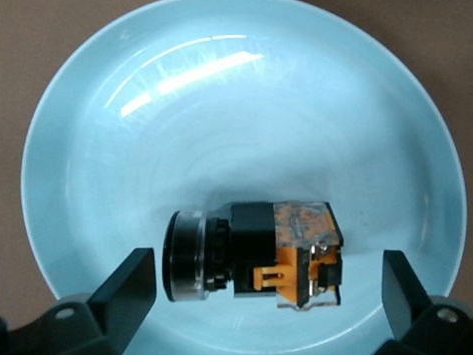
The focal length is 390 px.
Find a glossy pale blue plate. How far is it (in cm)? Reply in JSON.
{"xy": [211, 100], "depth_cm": 16.2}
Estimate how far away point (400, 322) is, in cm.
12.4
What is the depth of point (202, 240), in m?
0.146
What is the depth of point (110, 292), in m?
0.117
